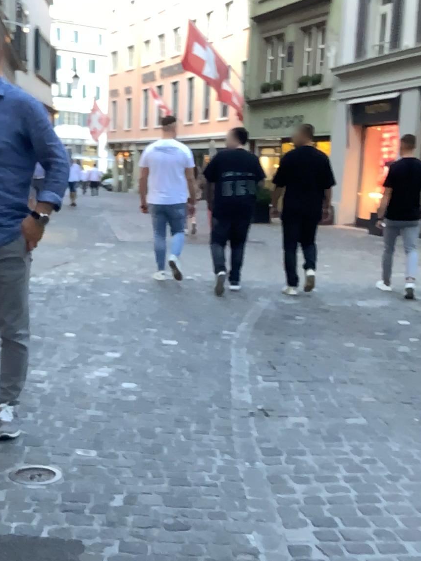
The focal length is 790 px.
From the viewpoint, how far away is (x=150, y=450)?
3511mm

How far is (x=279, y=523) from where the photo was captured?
2.84 meters

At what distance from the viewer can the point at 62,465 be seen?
3240mm

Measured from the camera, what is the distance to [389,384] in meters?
4.86

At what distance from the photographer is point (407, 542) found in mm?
2719

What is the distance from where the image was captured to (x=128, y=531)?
268 centimetres

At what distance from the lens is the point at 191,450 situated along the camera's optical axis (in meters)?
3.56

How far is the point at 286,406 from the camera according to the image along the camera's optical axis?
4.33 m

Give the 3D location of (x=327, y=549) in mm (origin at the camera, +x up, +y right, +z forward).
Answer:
(-912, 396, 2652)

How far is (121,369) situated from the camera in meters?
4.81
